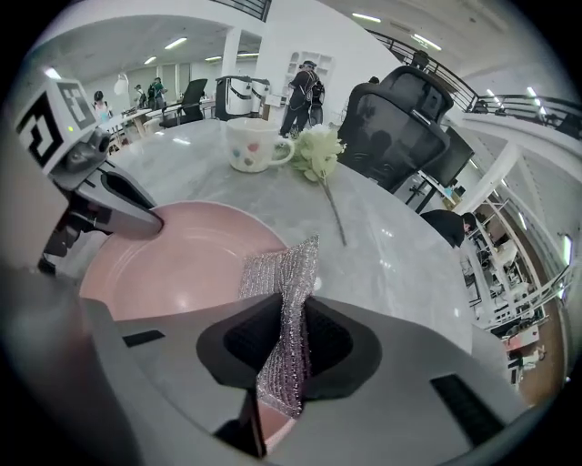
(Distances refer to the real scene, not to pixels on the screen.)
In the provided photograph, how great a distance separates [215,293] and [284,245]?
8.7 cm

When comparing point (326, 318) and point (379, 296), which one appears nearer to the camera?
point (326, 318)

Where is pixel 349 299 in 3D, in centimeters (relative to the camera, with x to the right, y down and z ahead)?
(7.2, 9.1, 15.4)

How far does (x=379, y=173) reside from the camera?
62.9cm

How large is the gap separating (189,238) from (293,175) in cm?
23.2

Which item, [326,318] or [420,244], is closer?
[326,318]

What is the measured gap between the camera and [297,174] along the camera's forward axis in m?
0.298

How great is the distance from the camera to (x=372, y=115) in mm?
409

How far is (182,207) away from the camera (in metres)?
0.143

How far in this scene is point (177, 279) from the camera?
0.118 meters

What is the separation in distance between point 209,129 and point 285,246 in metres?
0.539

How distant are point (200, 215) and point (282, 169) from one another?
0.206 metres

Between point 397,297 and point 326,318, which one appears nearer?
point 326,318

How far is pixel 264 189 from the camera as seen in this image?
241 millimetres

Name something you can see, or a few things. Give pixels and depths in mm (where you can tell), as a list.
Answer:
- silver mesh scrubber [286,298]
- plate [173,264]: 125 mm

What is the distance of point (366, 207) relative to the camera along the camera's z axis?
11.16 inches

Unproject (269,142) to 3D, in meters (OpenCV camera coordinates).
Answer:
(-0.041, -0.153, 0.225)

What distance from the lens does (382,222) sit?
0.881 feet
